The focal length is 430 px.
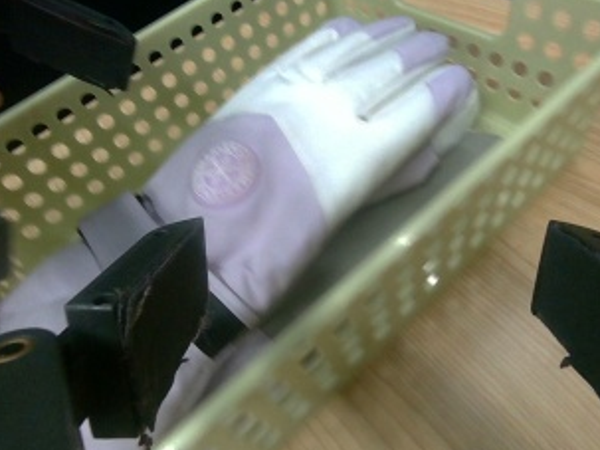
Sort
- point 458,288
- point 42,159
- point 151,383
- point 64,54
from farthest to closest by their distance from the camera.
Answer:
point 42,159 > point 458,288 > point 64,54 > point 151,383

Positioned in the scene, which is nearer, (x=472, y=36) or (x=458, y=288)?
(x=458, y=288)

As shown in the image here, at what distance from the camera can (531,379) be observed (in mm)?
169

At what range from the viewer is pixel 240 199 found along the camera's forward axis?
17.4 centimetres

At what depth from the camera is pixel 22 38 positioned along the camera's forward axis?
16.2 centimetres

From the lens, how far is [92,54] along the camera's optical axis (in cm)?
16.5

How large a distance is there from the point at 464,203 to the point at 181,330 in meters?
0.100

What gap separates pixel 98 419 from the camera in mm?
62

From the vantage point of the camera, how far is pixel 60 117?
0.246 meters

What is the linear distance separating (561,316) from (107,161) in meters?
0.259

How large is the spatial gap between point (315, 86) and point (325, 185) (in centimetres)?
5.3

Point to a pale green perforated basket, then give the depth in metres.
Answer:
(424,256), 0.154 metres

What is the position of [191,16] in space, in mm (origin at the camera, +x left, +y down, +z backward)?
(63, -122, -256)

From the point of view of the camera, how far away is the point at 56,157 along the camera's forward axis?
0.252m

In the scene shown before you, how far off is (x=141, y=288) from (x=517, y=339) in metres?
0.169

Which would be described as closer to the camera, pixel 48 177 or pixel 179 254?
pixel 179 254

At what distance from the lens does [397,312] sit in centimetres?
17.1

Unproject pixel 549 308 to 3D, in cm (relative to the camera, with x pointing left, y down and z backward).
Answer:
(-5.4, 1.8, -8.9)
